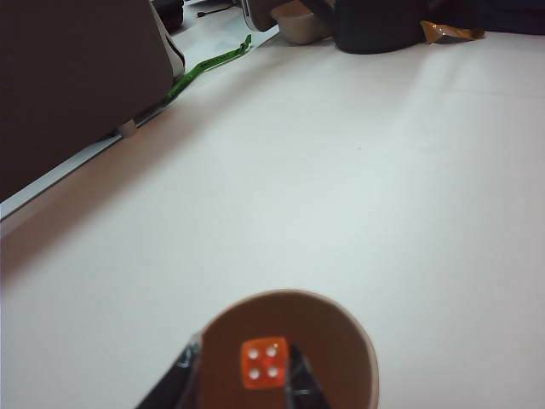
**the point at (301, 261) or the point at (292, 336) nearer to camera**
The point at (292, 336)

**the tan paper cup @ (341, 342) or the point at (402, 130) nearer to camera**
The tan paper cup @ (341, 342)

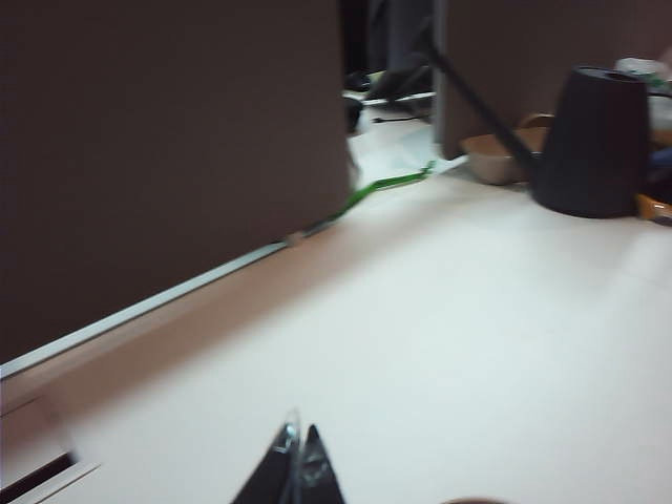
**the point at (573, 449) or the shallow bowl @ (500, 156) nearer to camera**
The point at (573, 449)

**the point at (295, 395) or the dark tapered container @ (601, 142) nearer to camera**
The point at (295, 395)

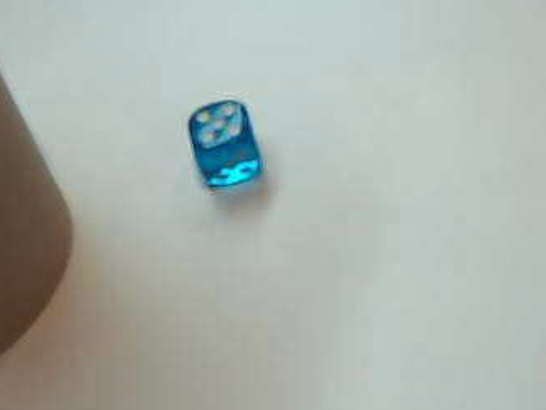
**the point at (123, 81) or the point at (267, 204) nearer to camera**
The point at (267, 204)

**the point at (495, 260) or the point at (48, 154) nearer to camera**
The point at (495, 260)

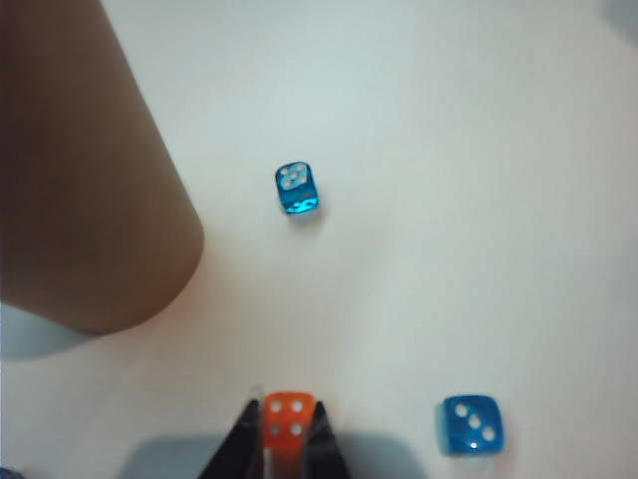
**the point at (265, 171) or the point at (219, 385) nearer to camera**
The point at (219, 385)

